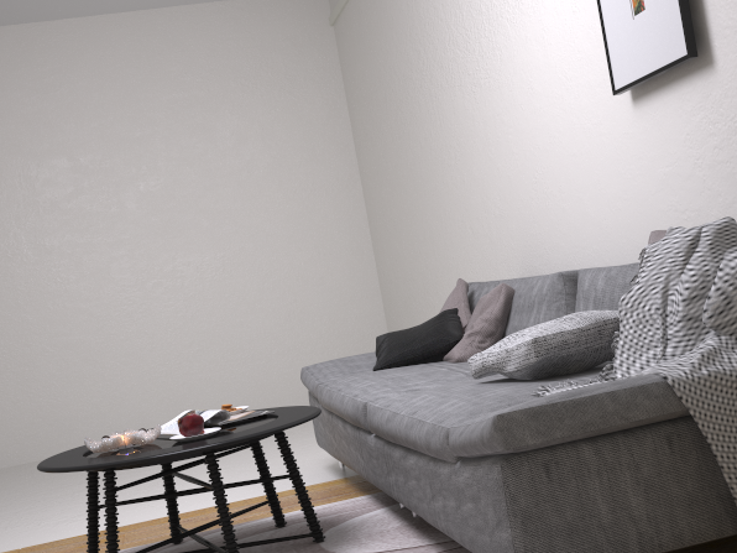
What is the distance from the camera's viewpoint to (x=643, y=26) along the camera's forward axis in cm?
367

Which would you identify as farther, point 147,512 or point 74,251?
point 74,251

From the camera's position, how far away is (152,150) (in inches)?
331

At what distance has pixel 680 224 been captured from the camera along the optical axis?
378 centimetres

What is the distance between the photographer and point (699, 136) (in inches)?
140

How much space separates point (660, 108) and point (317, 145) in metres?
5.10

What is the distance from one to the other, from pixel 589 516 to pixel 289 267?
6.29 m

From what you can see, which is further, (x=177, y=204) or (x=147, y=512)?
(x=177, y=204)

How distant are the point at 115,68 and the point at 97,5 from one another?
486 millimetres

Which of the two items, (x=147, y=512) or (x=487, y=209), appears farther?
(x=487, y=209)

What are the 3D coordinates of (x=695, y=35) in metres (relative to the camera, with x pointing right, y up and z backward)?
(1.04, 0.77, -3.48)

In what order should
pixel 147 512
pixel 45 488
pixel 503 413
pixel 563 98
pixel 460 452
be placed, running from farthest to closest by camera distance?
pixel 45 488, pixel 147 512, pixel 563 98, pixel 460 452, pixel 503 413

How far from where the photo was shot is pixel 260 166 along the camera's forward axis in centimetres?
857

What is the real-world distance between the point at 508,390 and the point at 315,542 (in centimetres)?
98

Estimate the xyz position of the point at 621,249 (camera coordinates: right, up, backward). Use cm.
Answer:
(99, 11, -427)

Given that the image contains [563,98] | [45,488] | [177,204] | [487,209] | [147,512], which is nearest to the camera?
[563,98]

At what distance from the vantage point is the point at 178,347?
8.38m

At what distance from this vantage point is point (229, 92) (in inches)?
337

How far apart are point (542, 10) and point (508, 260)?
1.41 m

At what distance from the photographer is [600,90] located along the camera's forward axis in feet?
13.9

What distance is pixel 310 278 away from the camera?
861 cm

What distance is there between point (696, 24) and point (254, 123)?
5.47 meters

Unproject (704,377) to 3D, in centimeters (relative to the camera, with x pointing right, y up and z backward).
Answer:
(76, -23, -244)
